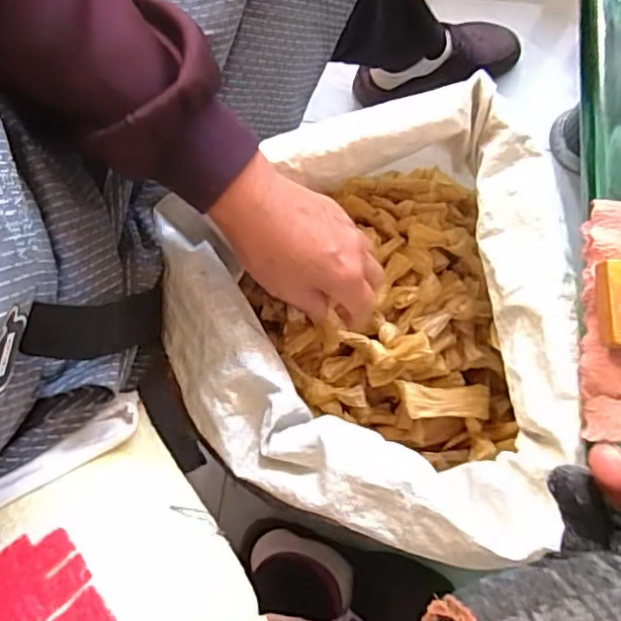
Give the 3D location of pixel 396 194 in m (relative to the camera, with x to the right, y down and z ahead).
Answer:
(0.079, -0.110, 0.541)

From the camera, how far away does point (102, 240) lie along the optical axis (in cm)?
37.2

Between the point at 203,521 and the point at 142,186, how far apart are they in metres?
0.23

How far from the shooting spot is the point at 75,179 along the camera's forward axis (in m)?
0.38

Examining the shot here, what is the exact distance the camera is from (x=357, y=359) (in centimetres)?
50.6

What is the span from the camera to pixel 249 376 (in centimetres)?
40.2

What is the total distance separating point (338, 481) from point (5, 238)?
23.3 centimetres

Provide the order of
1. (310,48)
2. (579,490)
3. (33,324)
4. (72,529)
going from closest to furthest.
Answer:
1. (579,490)
2. (33,324)
3. (72,529)
4. (310,48)

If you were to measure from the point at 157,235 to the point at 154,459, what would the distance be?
0.15 meters

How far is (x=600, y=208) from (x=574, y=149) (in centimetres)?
51.9

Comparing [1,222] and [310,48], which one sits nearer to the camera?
[1,222]

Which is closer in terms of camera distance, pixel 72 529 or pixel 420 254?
pixel 72 529

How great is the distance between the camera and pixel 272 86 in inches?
17.87

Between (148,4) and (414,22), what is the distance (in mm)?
376

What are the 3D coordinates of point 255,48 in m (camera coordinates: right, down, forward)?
(-0.042, -0.201, 0.427)

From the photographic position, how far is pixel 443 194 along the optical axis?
0.53 m

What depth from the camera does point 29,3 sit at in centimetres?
27.2

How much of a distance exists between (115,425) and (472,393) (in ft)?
0.89

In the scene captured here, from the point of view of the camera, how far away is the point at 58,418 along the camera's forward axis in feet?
1.19

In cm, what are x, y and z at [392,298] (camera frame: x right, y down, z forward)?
(6.7, -1.4, 49.8)

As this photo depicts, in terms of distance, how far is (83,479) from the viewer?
368 millimetres

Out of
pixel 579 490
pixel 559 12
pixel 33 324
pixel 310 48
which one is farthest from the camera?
pixel 559 12

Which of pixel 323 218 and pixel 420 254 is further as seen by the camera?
pixel 420 254
